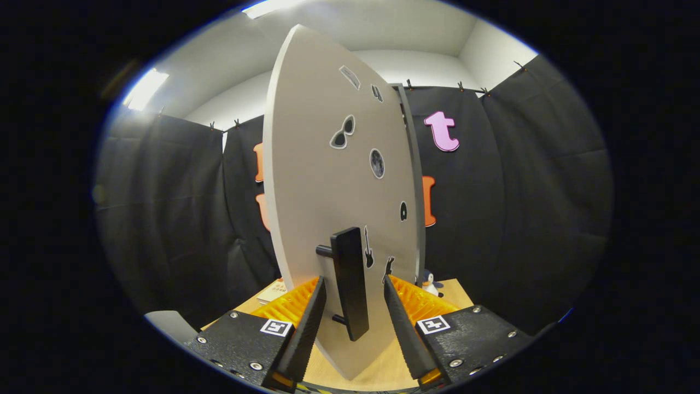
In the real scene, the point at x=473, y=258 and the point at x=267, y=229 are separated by 136 centimeters, point to point.
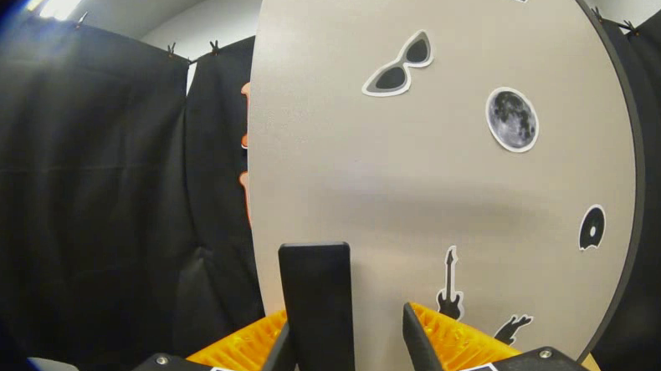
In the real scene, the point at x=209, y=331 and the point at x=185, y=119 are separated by 104 centimeters, point to point.
